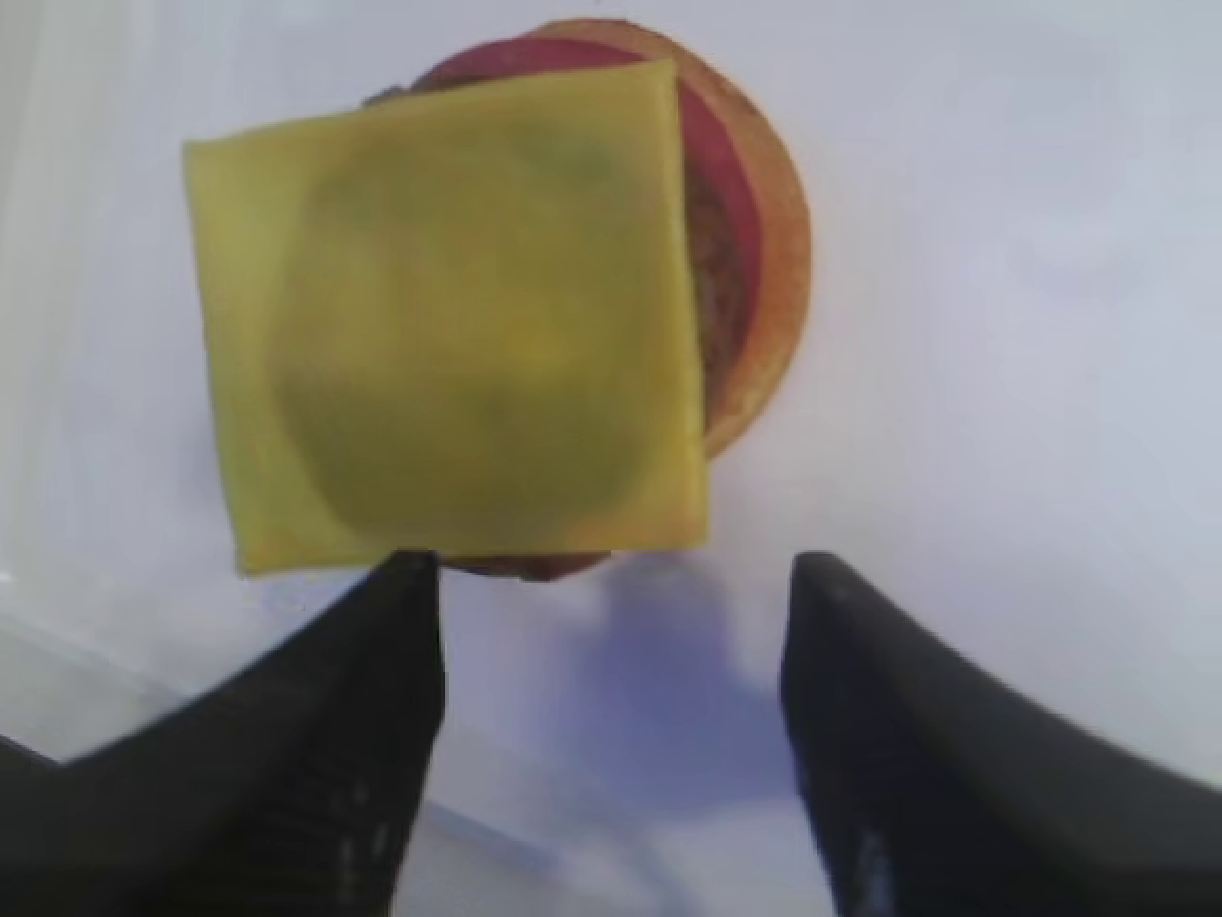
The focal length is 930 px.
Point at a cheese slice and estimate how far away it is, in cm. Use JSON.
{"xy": [447, 276], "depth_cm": 16.4}
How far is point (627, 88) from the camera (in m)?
0.15
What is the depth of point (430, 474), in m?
0.17
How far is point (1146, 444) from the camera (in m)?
0.18
